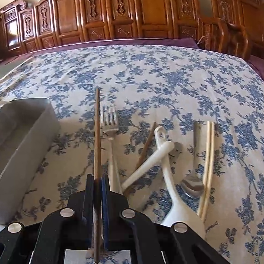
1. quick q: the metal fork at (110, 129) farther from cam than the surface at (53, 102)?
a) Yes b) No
b)
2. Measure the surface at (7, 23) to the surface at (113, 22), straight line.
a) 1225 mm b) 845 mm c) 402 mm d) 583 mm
a)
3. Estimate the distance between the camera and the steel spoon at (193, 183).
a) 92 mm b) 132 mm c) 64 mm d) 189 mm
d)
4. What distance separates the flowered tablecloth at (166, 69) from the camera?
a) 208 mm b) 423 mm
b)
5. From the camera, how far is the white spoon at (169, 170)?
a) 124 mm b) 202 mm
b)
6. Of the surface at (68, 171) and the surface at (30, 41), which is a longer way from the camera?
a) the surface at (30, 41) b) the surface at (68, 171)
a)
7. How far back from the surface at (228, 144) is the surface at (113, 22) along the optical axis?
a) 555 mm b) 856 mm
b)
